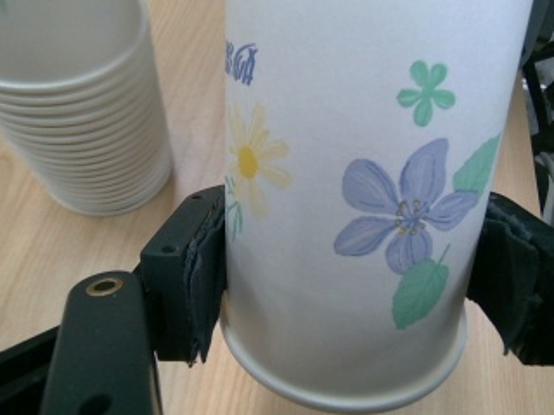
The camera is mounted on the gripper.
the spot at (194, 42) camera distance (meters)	0.289
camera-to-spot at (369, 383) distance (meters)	0.080
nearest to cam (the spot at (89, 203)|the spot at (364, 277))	spot at (364, 277)
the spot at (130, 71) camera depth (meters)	0.148
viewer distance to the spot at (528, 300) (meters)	0.069
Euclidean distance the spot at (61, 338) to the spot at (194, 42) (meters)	0.274
